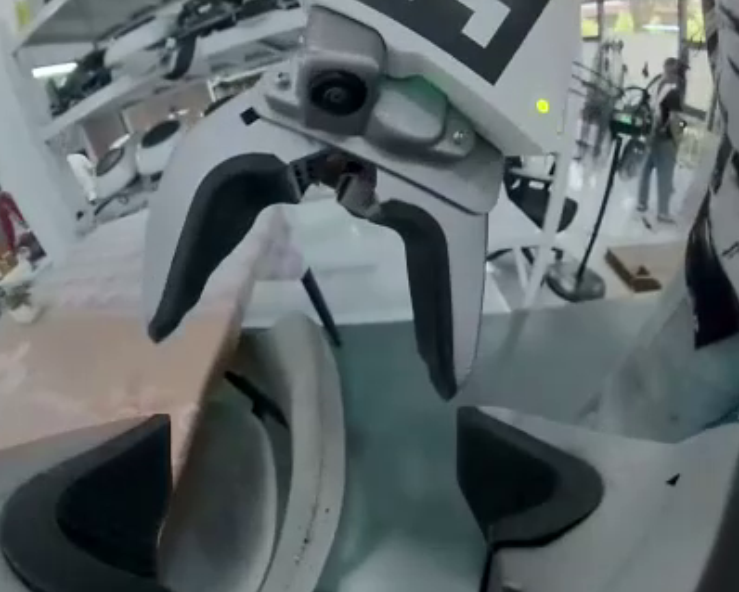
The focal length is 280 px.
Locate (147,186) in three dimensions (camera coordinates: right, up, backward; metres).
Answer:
(-0.860, 0.435, -0.841)

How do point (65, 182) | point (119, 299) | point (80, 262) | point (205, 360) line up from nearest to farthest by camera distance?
point (205, 360) < point (119, 299) < point (80, 262) < point (65, 182)

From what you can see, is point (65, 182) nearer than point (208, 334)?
No

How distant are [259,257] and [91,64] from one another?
121.5 centimetres

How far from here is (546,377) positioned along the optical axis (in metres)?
1.005

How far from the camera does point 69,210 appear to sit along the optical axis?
31.65 inches

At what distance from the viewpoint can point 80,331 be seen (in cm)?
29.7

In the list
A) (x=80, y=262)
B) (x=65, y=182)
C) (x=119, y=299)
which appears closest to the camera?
(x=119, y=299)

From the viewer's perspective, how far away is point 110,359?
261mm

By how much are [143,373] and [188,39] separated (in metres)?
0.950

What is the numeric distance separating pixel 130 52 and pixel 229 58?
386 mm

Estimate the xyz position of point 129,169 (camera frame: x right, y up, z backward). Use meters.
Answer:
(-0.973, 0.525, -0.826)

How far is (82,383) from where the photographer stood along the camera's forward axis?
23.3 cm

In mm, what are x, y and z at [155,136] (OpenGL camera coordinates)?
(-832, 645, -811)

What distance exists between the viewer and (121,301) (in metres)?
0.345

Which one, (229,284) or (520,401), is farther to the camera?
(520,401)

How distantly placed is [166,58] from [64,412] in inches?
36.56

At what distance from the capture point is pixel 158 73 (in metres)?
0.530

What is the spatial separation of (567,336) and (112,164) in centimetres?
209.4

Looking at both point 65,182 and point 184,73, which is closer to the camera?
point 184,73

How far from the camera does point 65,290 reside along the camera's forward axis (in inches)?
14.97

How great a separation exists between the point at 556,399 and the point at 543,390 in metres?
0.058

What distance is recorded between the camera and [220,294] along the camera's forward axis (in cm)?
33.7
